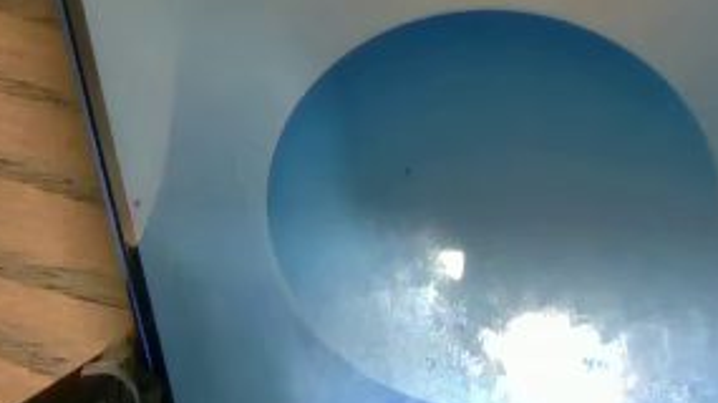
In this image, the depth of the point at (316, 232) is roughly 7.9 centimeters.
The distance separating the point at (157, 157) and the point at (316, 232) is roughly 1.6 centimeters.
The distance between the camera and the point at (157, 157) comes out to 8.1 centimeters.
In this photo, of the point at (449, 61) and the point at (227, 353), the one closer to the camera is the point at (449, 61).
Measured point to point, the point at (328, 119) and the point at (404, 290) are 1.8 centimeters apart.
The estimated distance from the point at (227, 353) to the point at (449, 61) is 3.9 centimeters.
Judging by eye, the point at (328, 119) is 7.3 centimeters from the camera.
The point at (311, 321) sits 8.4 centimeters from the camera.
